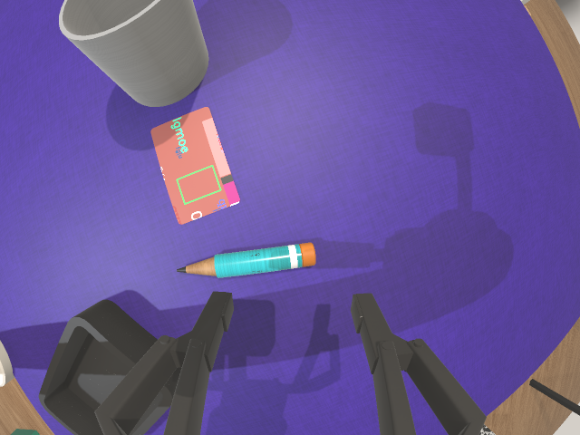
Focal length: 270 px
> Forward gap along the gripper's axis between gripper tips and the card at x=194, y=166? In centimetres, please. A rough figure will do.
9
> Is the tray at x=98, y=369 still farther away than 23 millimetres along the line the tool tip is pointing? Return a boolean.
False
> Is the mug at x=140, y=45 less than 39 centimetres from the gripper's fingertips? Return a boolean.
True
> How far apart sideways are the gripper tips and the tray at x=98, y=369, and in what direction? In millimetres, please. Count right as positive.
-194
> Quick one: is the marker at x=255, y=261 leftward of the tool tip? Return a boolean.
True
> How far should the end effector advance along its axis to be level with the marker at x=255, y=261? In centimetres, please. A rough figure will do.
5
